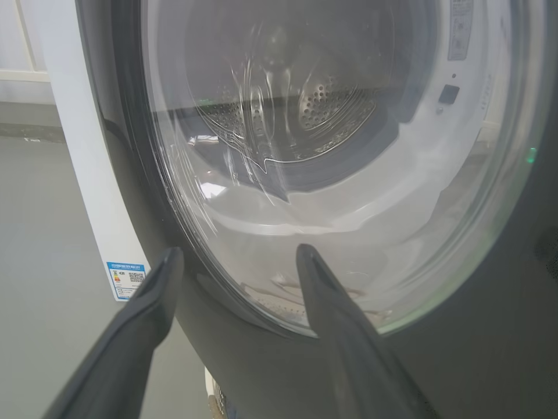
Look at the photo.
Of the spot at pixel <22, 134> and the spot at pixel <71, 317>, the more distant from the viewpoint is the spot at pixel <22, 134>.
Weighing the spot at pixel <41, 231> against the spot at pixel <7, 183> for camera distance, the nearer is the spot at pixel <41, 231>.
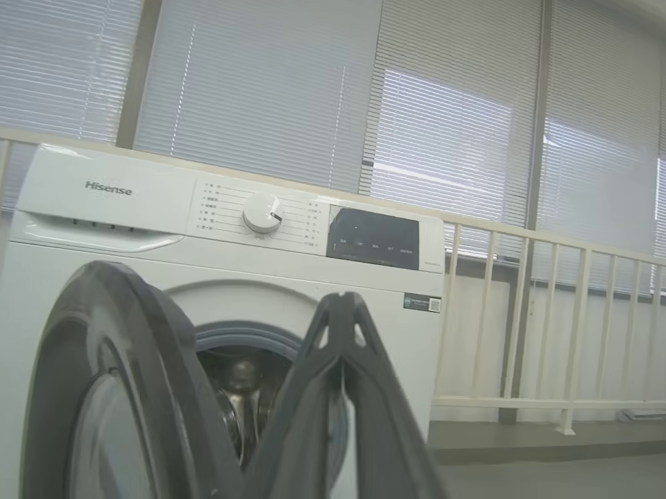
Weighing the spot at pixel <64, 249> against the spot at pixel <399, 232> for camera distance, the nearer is the spot at pixel <64, 249>.
